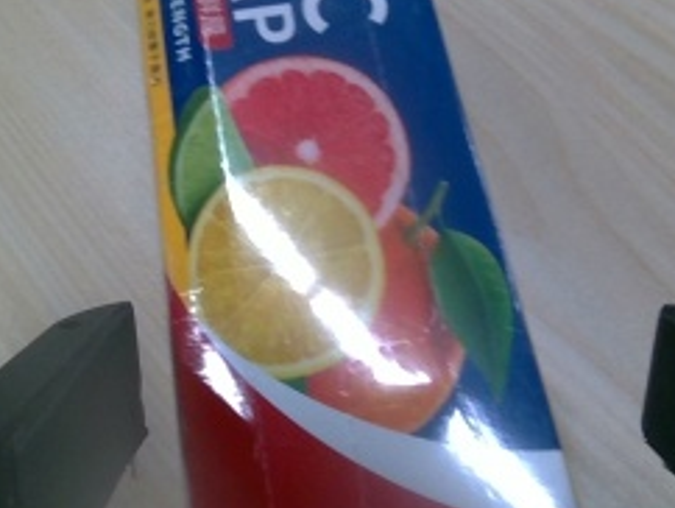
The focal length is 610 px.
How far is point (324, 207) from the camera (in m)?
0.089
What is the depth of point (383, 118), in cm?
9.3
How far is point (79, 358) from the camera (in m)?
0.076
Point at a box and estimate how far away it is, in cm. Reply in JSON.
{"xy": [383, 506], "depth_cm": 7.7}
